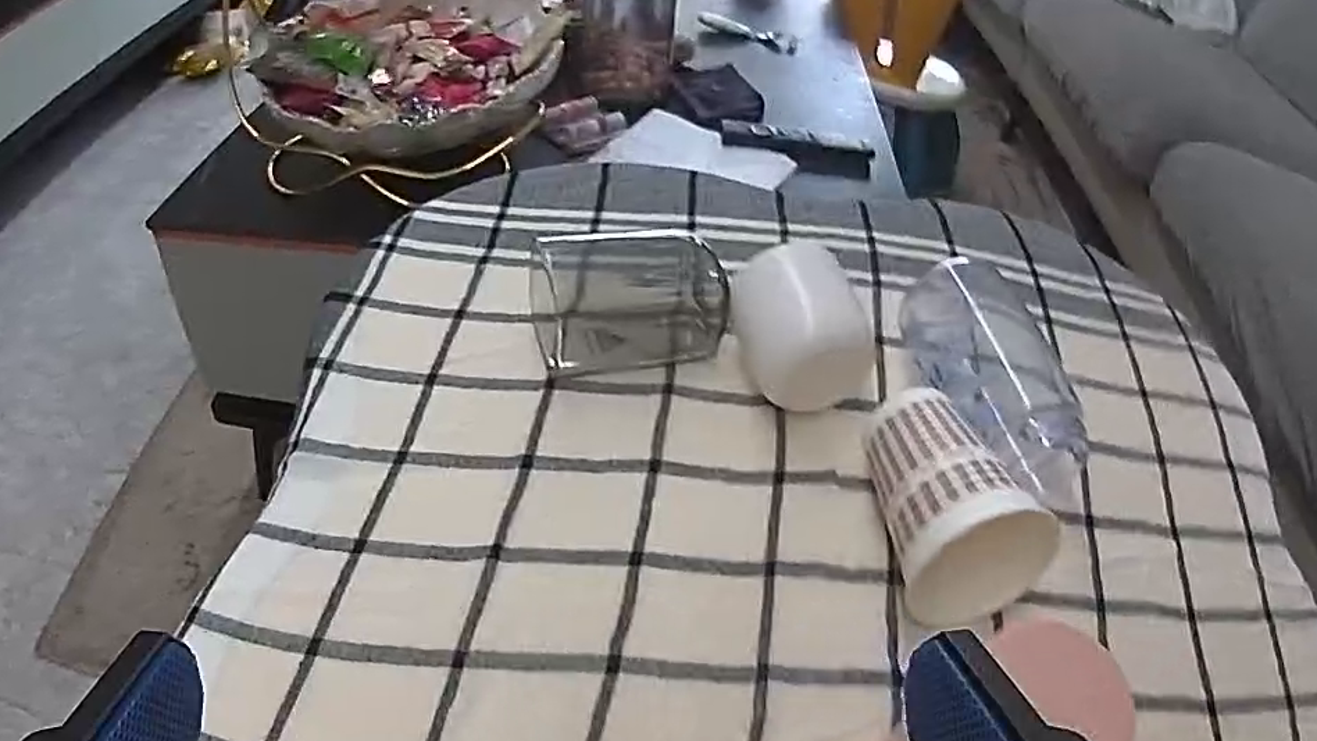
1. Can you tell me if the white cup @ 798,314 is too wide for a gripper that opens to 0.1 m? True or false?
False
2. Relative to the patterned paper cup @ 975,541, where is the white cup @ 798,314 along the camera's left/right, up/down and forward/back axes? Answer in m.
left 0.050, up 0.098, forward 0.094
